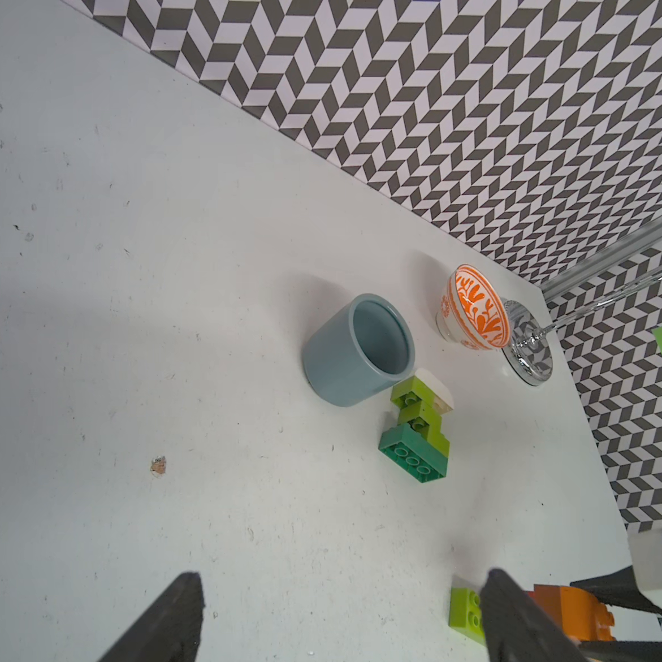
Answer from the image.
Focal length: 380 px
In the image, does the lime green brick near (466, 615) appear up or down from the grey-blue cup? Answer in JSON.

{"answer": "down"}

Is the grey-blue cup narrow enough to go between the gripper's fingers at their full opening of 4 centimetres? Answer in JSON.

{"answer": false}

